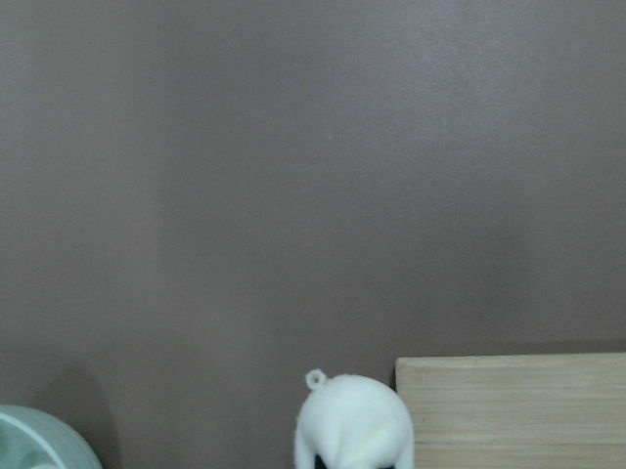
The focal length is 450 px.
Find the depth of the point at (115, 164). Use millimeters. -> 299 millimeters
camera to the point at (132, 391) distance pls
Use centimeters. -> 28.1 centimeters
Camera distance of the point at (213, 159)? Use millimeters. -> 290 millimeters
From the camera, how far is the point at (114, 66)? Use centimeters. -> 30.7 centimeters
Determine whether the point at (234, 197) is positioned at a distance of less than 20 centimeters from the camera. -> nope
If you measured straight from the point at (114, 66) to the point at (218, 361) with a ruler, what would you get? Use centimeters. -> 20.8 centimeters
